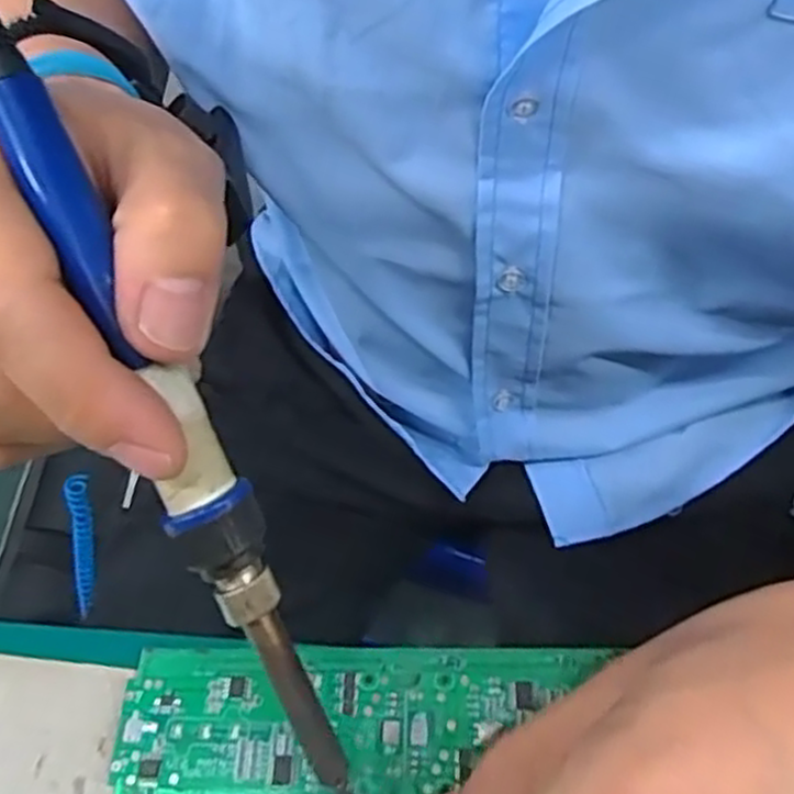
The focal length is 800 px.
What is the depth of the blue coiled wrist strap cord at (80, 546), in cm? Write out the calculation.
Endpoints: (73, 474), (90, 614)
Physical span ≈ 7.9 cm
Apparent span = √((90 − 73)² + (614 − 474)²) = 141 px
Depth = focal length × physical span / apparent span = 800 × 7.9 / 141 = 44.8 cm
